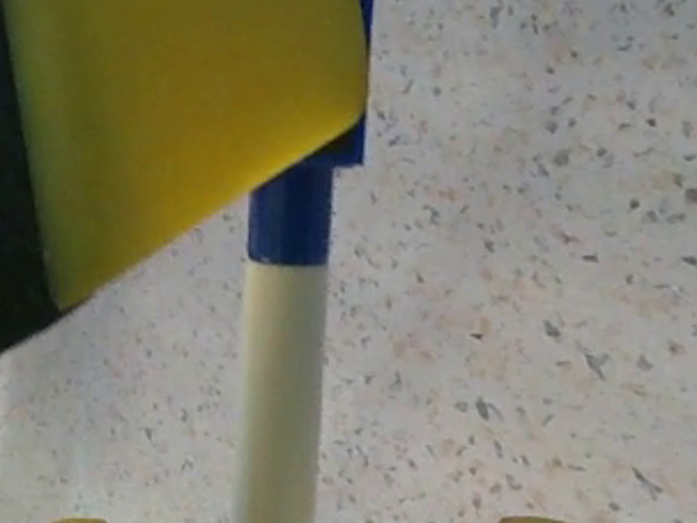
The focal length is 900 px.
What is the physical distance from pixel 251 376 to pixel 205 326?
0.197 m

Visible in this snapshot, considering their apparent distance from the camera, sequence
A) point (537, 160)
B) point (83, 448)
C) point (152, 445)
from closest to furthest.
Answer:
point (537, 160) < point (152, 445) < point (83, 448)

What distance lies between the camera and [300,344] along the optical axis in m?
0.094

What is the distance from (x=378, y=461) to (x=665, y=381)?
0.275 feet

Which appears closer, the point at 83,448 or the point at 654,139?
the point at 654,139

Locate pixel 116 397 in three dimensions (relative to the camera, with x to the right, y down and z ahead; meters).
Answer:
(-0.088, 0.051, 0.339)

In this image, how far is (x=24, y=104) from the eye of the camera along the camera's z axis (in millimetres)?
61

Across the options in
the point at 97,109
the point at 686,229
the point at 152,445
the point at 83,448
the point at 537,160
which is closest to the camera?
the point at 97,109

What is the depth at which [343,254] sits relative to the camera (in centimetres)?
23.7

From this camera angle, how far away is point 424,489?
21.9 cm

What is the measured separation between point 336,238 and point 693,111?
101 mm

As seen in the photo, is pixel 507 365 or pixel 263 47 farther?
pixel 507 365

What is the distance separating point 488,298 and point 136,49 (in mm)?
146

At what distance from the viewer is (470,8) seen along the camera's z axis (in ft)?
0.660

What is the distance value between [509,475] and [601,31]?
0.095m

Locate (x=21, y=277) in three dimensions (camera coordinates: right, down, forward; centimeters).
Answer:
(-2.3, 0.1, 6.3)

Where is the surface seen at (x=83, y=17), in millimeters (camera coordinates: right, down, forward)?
(-19, -17, 62)

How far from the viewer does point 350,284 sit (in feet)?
0.772

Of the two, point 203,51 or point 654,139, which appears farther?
point 654,139

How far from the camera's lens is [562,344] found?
7.40 inches

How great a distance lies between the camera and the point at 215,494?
0.949ft

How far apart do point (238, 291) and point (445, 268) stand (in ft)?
0.278

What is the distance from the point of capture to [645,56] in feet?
0.559
